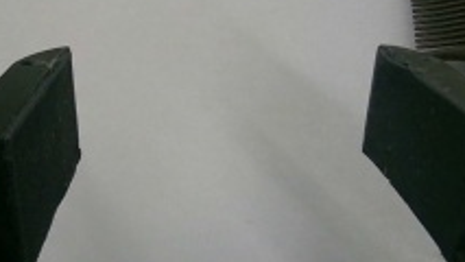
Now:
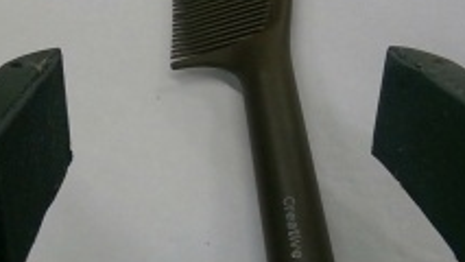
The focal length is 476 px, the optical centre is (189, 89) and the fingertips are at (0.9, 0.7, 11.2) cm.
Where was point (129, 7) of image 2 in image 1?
out of view
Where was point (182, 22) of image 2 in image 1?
[426, 8]
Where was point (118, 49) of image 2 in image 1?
[342, 33]
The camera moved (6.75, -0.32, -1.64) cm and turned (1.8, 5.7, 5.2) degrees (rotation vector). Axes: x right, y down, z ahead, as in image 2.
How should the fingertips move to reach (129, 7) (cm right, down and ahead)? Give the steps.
Match in image 1: out of view, so can't triangulate
Depth ~ 21.1 cm
Right of the camera = (x - centre x) * depth / focal length = (129 - 189) * 21.1 / 476 = -2.7 cm
Down from the camera = (y - centre y) * depth / focal length = (7 - 89) * 21.1 / 476 = -3.6 cm
Offset = (right, down, depth) - fingertips = (-2.7, -3.6, 21.1) - (0.9, 0.7, 11.2) = (-3.6, -4.3, 9.9) cm
Between the fingers? no
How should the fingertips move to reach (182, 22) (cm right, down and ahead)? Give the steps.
Match in image 1: (426, 8)
Lens distortion: small
Without the rotation = (426, 8) rotated by (-1.8, -5.7, -5.2) degrees = (361, 8)
Parallax in x = 361 - 182 = 179 px
Pixels from centre = 361 - 189 = 172 px
Depth = (focal length * move right - pixels from centre * move ahead) / parallax = (476 * 6.75 - 172 * (-1.64)) / 179 = (3213 - (-282.08)) / 179 = 3495.08 / 179 = 19.5 cm
Right of the camera = (x - centre x) * depth / focal length = (182 - 189) * 19.5 / 476 = -0.3 cm
Down from the camera = (y - centre y) * depth / focal length = (22 - 89) * 19.5 / 476 = -2.7 cm
Offset = (right, down, depth) - fingertips = (-0.3, -2.7, 19.5) - (0.9, 0.7, 11.2) = (-1.2, -3.4, 8.3) cm
Between the fingers? no
